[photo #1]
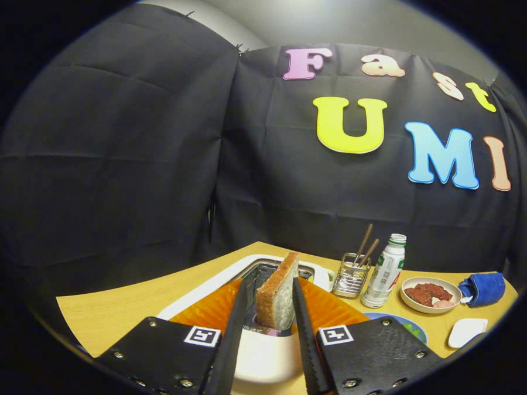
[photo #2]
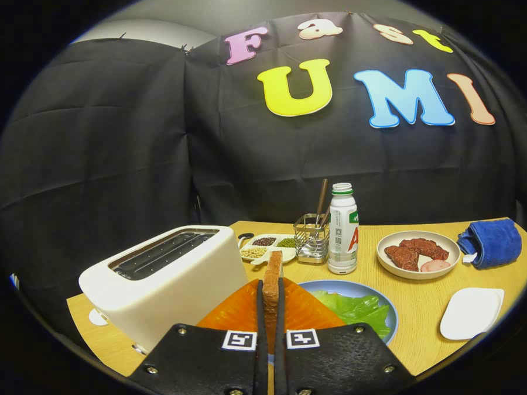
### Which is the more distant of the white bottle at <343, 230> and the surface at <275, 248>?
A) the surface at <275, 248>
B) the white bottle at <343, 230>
A

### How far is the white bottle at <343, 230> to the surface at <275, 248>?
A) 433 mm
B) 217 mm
B

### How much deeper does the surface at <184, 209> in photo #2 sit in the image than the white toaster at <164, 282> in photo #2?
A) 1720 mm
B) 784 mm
B

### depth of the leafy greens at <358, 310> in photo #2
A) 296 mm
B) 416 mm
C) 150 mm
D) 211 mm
D

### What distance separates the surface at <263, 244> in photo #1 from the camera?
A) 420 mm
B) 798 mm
B

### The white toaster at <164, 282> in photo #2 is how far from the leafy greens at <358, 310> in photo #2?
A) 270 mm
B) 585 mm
A

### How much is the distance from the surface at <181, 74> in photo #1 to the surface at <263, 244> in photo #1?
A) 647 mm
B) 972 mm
B

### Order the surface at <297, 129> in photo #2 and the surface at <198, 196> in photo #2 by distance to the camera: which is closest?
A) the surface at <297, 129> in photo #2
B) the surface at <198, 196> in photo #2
A

